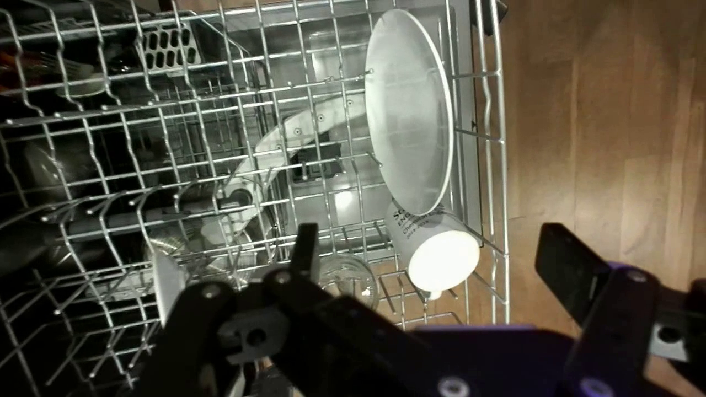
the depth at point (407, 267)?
About 0.426 meters from the camera.

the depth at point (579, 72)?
About 1.091 meters from the camera.

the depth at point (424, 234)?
About 0.419 meters from the camera.

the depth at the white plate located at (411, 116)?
About 0.399 meters from the camera.

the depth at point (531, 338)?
About 0.094 meters from the camera.

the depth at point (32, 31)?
About 0.438 meters from the camera.

